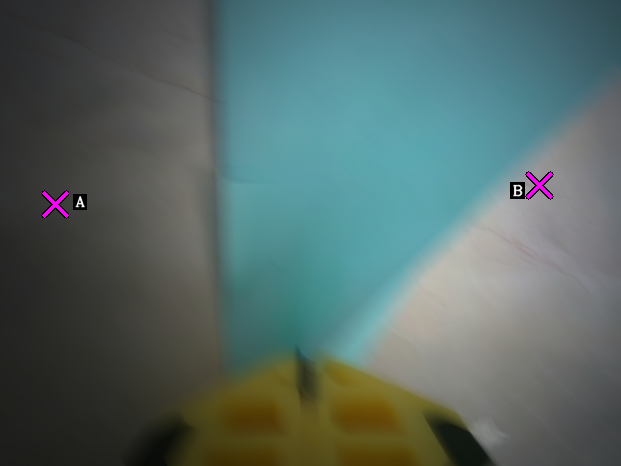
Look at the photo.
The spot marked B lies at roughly 7 inches from the camera.
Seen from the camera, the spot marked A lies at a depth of 3 inches.
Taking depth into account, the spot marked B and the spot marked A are 7 inches apart.
